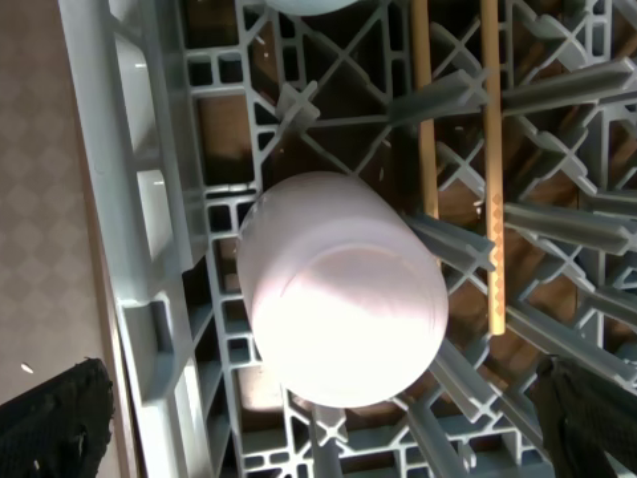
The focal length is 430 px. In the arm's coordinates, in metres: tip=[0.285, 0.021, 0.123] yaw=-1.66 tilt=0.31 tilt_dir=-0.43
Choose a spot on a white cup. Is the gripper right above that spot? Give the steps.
White cup: at (341, 280)
Spot straight below the gripper: (303, 350)
Offset right in the picture ~ 0.010 m
Offset up in the picture ~ 0.020 m
Picture right, in the arm's axes = (cos(yaw), sin(yaw)) = (cos(-1.66), sin(-1.66)) = (-0.089, -0.996)
Picture up, in the arm's axes = (-sin(yaw), cos(yaw)) = (0.996, -0.089)
Move = offset right * picture right + offset up * picture up = 0.010 * (-0.089, -0.996) + 0.020 * (0.996, -0.089) = (0.019, -0.012) m
New position = tip + move = (0.285, 0.021) + (0.019, -0.012) = (0.304, 0.009) m
Distance to move = sqrt(0.019**2 + (-0.012)**2) = 0.022 m
Lined up (within 0.02 m)? 0.022 >= 0.02, so no
